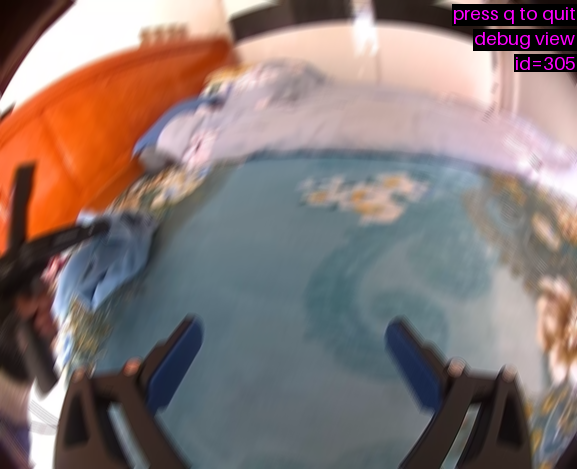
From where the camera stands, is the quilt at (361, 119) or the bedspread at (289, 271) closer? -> The bedspread is the nearer one.
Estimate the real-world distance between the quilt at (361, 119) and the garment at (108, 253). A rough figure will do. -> Just about 583 millimetres.
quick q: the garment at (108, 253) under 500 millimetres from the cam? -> Yes
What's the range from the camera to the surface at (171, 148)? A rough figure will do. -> It's roughly 575 millimetres from the lens.
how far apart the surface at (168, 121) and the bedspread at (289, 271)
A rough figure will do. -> roughly 752 millimetres
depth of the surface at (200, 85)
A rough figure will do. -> 853 millimetres.
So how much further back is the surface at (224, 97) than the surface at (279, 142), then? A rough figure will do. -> 307 millimetres behind.
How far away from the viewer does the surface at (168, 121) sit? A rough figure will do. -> It's 606 millimetres away.
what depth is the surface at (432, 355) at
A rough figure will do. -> I'd estimate 71 millimetres.
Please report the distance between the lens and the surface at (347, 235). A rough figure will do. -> 291 millimetres.
